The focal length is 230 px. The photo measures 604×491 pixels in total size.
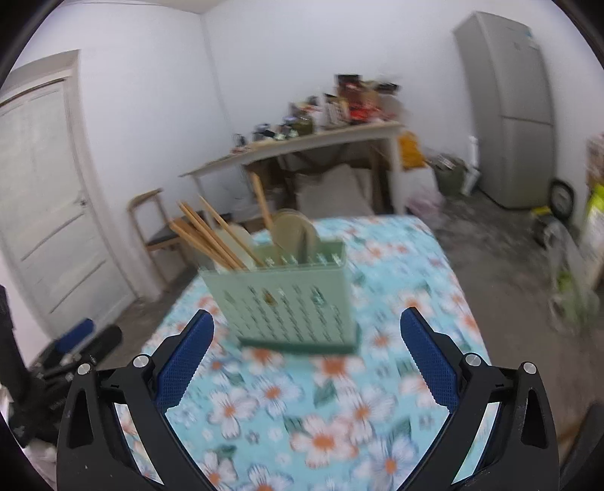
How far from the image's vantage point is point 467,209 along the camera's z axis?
147.7 centimetres

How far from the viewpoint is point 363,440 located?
0.17 metres

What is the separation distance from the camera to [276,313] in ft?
0.86

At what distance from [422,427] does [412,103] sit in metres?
2.21

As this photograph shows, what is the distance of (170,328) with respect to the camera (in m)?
0.36

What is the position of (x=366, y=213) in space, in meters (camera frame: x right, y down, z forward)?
(0.395, -0.238, 1.531)

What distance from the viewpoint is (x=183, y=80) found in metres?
1.52

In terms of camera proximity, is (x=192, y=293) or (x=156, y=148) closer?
(x=192, y=293)

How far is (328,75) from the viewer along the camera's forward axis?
1.68m

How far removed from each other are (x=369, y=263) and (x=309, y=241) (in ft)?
0.64

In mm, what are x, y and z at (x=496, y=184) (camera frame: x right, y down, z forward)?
(1500, -513, 1350)

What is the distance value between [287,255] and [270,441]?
216 mm

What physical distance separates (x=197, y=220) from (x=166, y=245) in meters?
1.25

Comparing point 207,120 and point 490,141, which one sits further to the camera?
point 207,120

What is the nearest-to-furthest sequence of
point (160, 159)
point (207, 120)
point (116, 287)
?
point (116, 287) → point (160, 159) → point (207, 120)

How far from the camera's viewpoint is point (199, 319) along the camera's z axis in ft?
0.31

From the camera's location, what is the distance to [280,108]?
1967 millimetres
